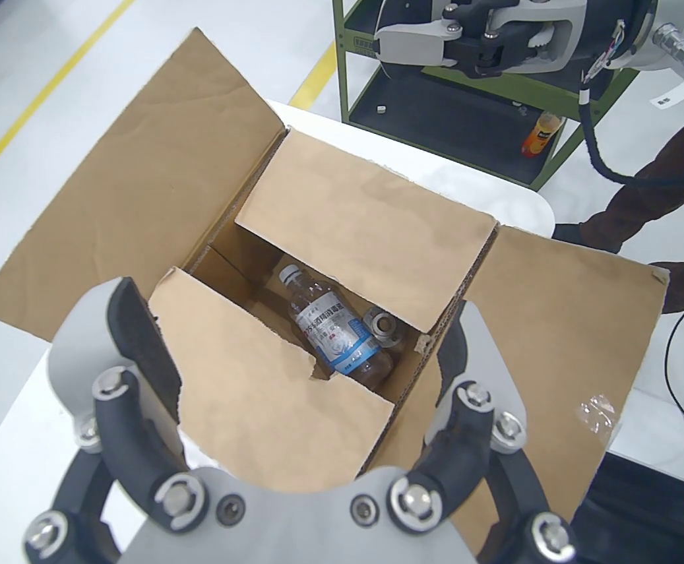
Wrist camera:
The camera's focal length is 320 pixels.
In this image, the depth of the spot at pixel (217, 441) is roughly 247 mm.
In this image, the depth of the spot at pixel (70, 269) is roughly 238 mm.
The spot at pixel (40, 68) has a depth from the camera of 1574 mm.
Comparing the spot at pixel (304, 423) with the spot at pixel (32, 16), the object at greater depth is the spot at pixel (32, 16).
